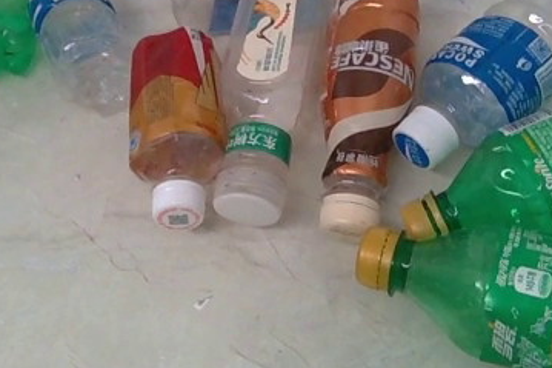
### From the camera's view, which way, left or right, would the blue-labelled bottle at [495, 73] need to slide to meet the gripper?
left

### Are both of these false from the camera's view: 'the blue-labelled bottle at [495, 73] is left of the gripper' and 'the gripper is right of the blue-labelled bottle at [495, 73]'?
yes

